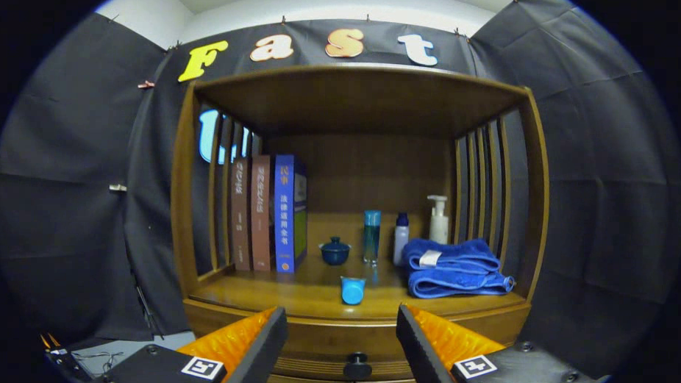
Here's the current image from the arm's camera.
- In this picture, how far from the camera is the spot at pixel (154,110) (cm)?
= 96.5
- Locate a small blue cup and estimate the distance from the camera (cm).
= (352,291), 32.3 cm
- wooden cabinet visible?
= yes
